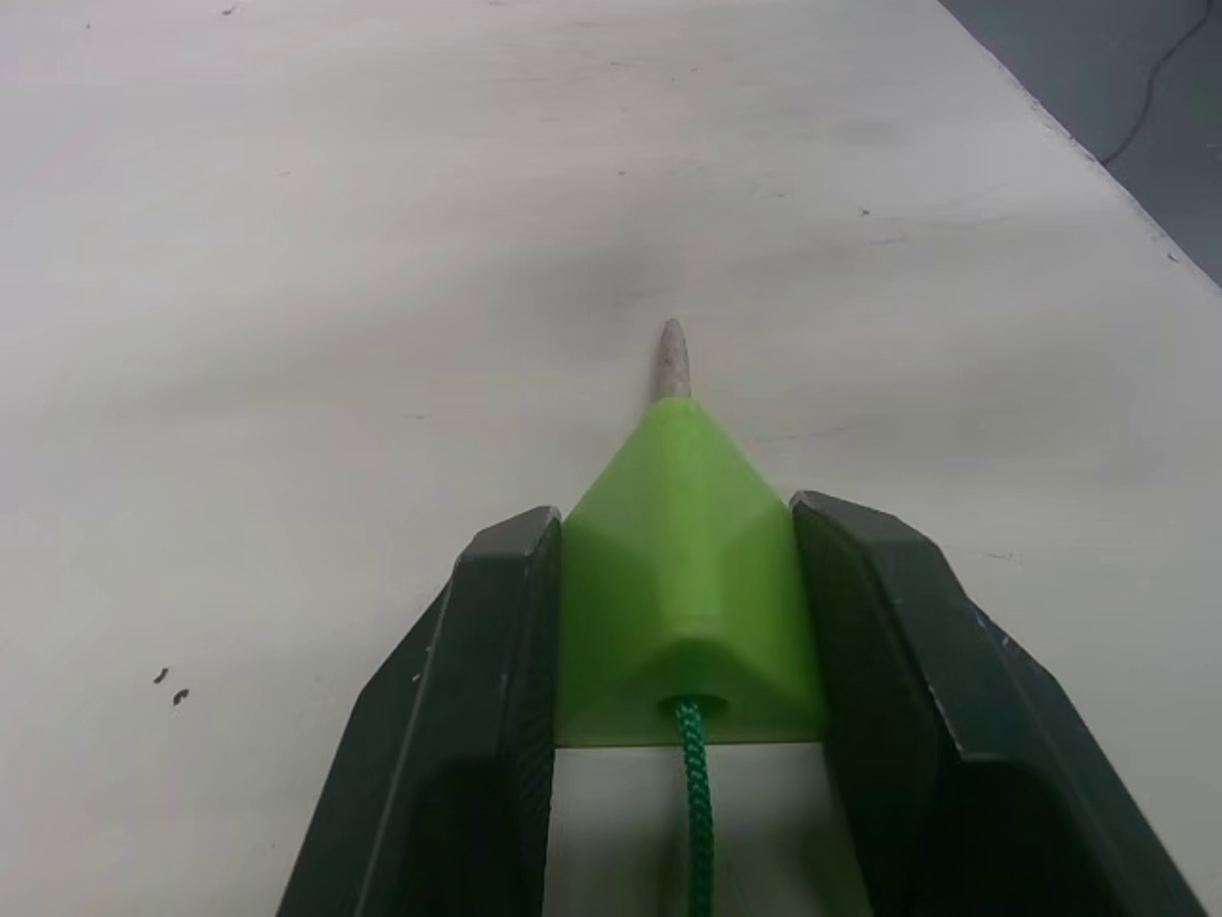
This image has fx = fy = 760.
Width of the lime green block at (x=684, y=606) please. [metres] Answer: roughly 0.027 m
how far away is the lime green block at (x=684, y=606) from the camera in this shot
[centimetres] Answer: Roughly 7.4 cm from the viewpoint.
